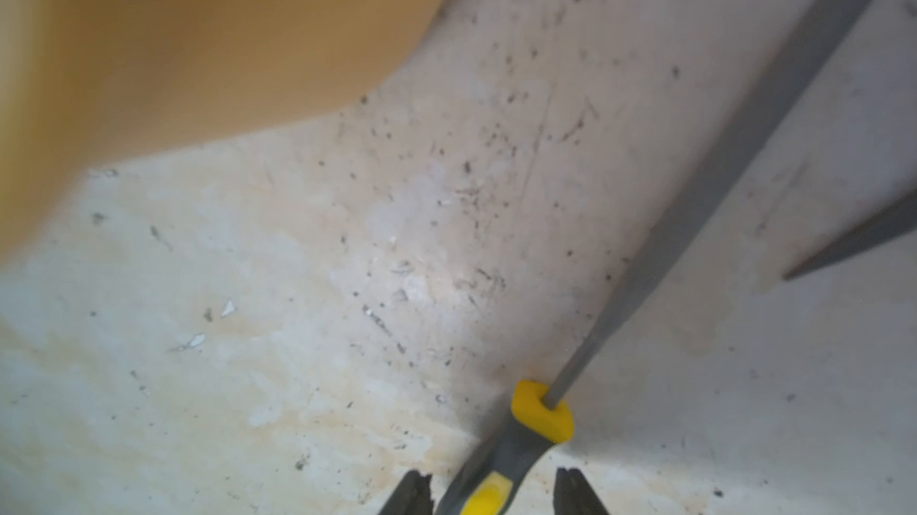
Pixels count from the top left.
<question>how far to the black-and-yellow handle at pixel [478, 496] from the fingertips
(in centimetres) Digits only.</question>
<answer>0.8</answer>
